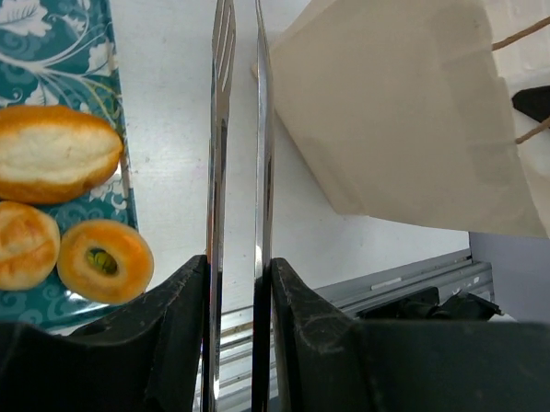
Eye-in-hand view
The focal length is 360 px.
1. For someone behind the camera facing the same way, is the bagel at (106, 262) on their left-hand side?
Yes
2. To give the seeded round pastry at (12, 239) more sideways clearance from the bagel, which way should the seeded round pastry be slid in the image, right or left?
Left
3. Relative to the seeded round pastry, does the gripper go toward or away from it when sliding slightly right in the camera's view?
Away from
